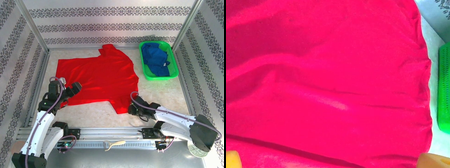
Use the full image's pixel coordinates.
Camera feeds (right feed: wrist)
Input: What is the distance that the fingertips are from the shirt at (307, 75)? I need it in centimetres. Roughly is fine. Leave out the unit.
Output: 21
